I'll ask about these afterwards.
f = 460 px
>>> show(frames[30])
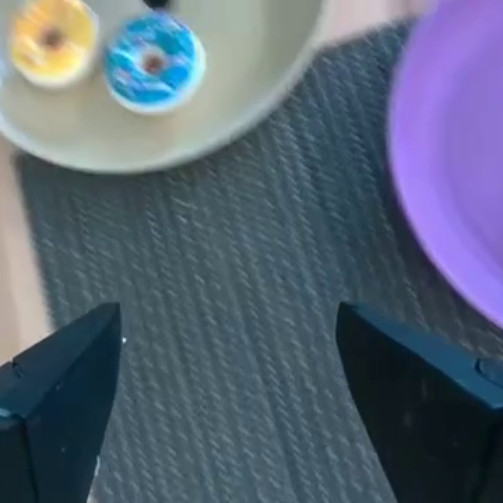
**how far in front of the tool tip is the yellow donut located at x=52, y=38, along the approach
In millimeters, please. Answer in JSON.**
{"answer_mm": 159}

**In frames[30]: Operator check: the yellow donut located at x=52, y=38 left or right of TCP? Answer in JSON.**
{"answer": "left"}

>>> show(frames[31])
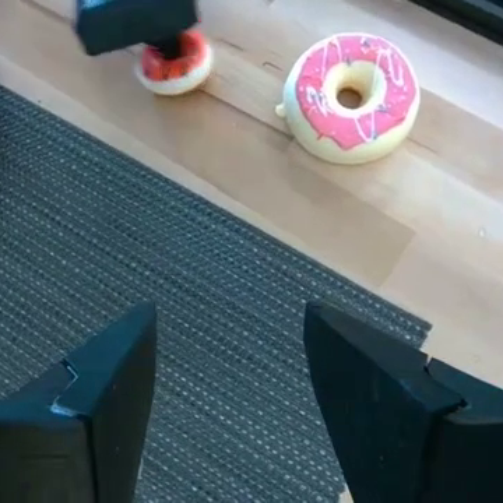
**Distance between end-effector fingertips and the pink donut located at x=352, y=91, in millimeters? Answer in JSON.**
{"answer_mm": 241}

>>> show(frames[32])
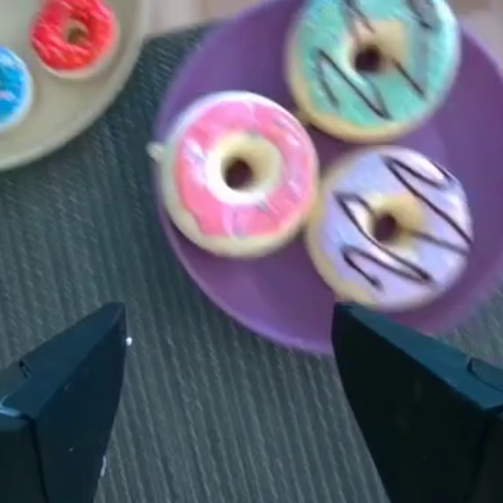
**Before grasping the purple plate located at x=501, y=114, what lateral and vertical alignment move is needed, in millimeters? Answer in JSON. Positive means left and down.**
{"left_mm": -154, "down_mm": -40}

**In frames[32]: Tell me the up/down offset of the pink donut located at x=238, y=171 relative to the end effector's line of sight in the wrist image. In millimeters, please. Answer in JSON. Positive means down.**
{"down_mm": -11}

